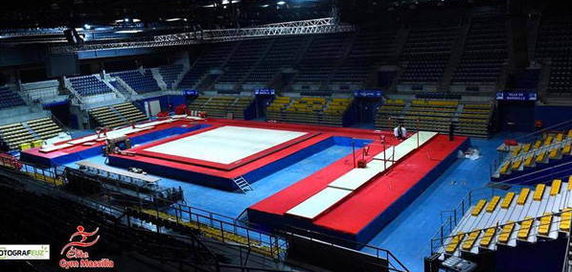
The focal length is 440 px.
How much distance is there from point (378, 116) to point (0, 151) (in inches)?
845

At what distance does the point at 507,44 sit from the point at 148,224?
22807 millimetres

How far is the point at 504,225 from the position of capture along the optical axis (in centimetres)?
1000

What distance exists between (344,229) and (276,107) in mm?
18996

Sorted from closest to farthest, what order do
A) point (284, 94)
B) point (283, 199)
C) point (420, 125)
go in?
point (283, 199)
point (420, 125)
point (284, 94)

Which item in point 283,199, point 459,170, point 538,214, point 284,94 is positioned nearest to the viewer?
point 538,214

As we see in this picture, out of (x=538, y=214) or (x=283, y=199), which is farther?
(x=283, y=199)

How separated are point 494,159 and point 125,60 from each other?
31676mm

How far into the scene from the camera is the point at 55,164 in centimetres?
2005

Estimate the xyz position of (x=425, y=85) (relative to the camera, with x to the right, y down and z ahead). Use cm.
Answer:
(830, -299, 2605)

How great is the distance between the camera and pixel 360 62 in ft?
99.5

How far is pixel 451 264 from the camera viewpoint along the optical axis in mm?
9257

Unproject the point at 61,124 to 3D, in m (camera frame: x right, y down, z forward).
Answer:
(-15.46, -0.76, 30.00)

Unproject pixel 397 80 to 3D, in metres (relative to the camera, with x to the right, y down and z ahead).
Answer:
(6.96, -3.45, 27.46)

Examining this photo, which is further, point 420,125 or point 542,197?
point 420,125

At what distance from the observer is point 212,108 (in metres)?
33.0

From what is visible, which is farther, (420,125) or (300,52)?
(300,52)

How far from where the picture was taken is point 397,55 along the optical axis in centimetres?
2922

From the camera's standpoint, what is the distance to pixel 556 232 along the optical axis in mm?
9450

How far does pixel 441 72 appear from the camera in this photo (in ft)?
86.8

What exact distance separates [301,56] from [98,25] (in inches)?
573

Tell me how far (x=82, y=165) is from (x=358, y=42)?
21006 mm

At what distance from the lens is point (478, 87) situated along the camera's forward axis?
79.6 ft
